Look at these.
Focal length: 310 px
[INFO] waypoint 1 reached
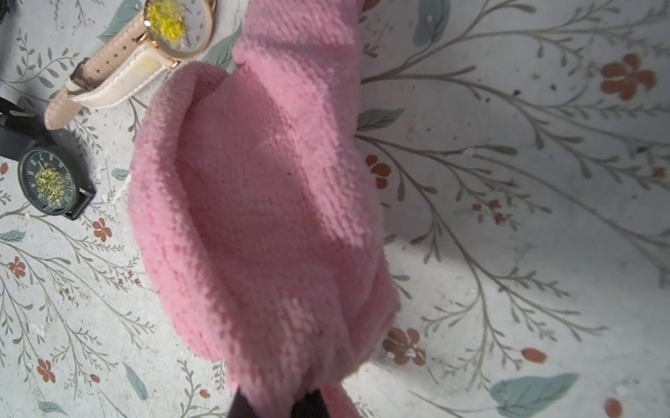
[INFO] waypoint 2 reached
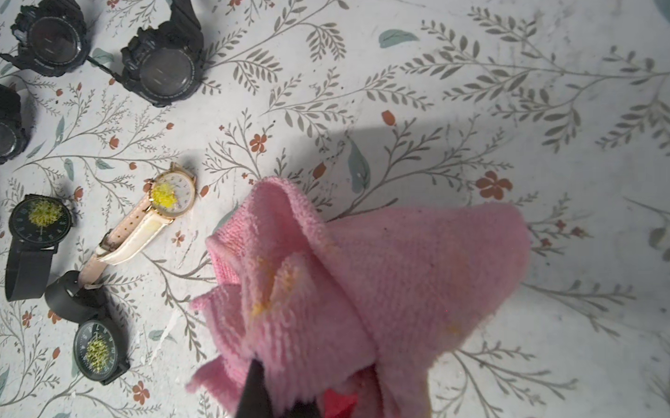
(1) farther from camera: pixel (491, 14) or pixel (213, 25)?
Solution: pixel (213, 25)
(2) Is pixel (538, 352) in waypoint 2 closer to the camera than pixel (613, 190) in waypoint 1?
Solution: no
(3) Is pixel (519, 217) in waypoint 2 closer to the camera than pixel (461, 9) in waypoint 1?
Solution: no
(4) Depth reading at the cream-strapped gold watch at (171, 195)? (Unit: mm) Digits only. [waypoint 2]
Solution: 200
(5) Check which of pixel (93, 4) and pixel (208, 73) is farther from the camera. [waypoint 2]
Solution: pixel (93, 4)
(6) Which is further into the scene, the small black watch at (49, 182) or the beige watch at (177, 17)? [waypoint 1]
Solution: small black watch
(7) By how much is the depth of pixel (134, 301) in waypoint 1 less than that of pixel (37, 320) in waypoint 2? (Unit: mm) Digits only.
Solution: 53
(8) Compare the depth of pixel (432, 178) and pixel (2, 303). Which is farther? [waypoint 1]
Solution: pixel (2, 303)
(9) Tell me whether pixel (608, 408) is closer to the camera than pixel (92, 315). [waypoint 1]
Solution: yes
